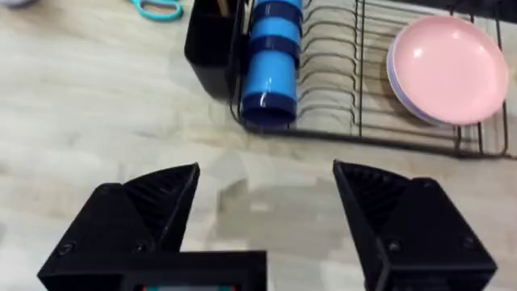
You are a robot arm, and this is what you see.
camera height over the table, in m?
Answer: 0.436 m.
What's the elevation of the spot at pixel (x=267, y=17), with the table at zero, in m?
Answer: 0.088 m.
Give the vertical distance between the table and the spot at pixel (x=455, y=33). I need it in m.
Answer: 0.046 m.
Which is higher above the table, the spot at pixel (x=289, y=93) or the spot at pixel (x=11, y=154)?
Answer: The spot at pixel (x=289, y=93).
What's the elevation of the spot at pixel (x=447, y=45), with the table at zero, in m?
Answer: 0.039 m.
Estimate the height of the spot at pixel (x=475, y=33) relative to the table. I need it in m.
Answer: 0.055 m.
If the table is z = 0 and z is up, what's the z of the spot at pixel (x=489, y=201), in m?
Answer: 0.000 m.
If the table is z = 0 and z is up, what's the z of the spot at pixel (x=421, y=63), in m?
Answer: 0.034 m.
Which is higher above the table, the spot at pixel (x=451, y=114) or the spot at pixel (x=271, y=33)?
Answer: The spot at pixel (x=271, y=33).
